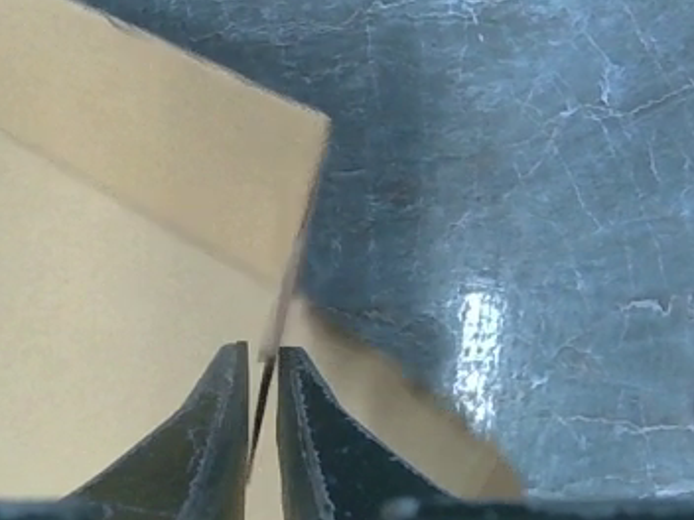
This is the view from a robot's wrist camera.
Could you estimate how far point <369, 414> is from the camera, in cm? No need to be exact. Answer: 27 cm
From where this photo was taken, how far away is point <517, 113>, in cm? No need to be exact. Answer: 26 cm
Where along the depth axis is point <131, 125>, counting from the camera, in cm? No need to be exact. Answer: 24 cm
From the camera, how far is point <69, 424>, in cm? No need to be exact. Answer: 27 cm
